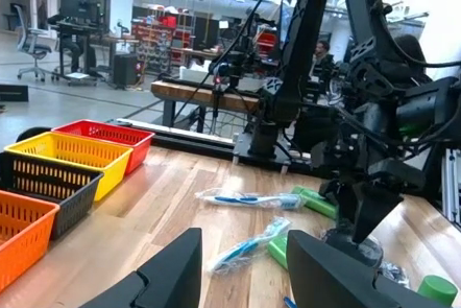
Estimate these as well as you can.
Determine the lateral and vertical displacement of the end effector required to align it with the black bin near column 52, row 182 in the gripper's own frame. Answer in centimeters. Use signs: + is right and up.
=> (-23.8, -9.2)
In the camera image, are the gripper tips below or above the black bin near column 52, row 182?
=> below
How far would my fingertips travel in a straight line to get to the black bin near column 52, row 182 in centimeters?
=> 43.0
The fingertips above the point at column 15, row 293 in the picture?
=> yes
